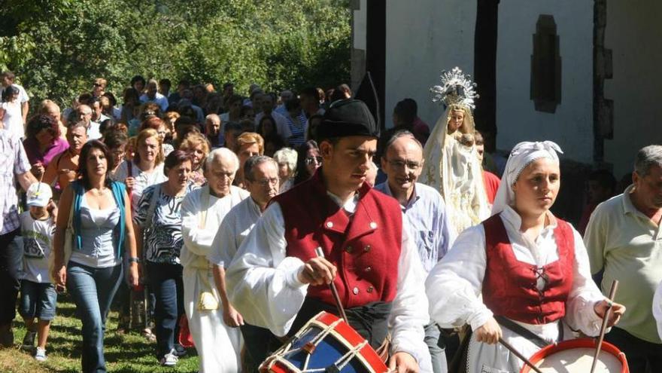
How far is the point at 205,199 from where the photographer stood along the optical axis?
44.1 ft

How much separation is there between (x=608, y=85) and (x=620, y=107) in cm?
67

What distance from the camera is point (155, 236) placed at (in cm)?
1520

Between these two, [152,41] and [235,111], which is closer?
[235,111]

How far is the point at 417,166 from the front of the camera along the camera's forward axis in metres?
11.2

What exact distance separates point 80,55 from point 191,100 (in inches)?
607

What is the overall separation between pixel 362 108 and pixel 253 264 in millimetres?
771

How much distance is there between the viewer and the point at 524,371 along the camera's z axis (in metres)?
7.89

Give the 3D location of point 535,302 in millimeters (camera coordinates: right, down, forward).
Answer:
(902, 510, 8324)

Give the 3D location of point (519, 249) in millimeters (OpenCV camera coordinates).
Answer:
(841, 279, 8442)

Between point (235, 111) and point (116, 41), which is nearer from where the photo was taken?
point (235, 111)

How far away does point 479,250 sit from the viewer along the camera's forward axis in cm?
842

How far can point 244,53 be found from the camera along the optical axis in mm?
60621

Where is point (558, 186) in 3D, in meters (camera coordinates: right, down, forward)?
(1.03, 0.00, 8.54)

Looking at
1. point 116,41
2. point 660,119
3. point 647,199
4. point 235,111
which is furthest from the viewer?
point 116,41

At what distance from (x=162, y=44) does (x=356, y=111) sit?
193ft

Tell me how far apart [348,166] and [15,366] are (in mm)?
8047

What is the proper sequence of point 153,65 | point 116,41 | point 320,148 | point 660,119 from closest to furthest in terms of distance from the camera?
point 320,148
point 660,119
point 116,41
point 153,65

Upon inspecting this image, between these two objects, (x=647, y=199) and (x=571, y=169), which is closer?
(x=647, y=199)

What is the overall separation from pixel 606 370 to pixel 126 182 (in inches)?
374

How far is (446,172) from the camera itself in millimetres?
13391

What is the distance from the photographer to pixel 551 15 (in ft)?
92.5

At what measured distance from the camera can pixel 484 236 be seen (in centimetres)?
847
